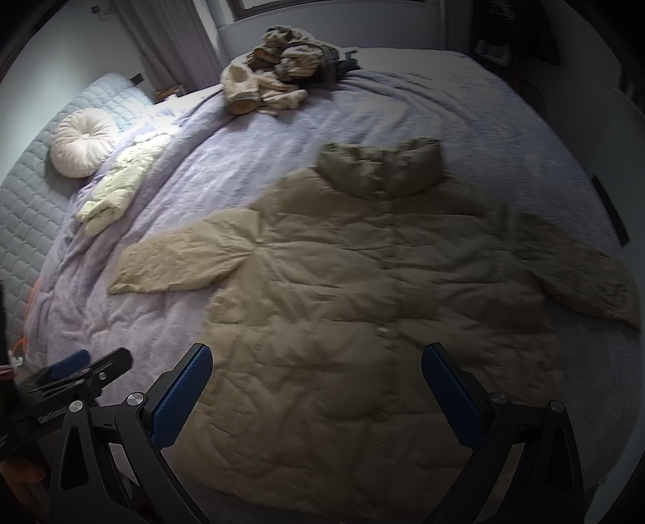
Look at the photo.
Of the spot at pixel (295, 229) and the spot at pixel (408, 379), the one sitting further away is the spot at pixel (295, 229).
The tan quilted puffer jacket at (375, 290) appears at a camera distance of 13.2 inches.
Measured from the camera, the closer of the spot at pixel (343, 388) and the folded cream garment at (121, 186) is the spot at pixel (343, 388).
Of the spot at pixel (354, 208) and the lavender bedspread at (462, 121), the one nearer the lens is the spot at pixel (354, 208).
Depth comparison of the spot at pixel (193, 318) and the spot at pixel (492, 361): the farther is the spot at pixel (193, 318).
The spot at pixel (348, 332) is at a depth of 12.2 inches.
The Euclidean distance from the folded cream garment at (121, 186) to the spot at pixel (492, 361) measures 35.6 inches.
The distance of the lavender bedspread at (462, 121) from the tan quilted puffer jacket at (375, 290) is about 23.4 inches.
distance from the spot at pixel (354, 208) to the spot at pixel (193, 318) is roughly 13.5 inches
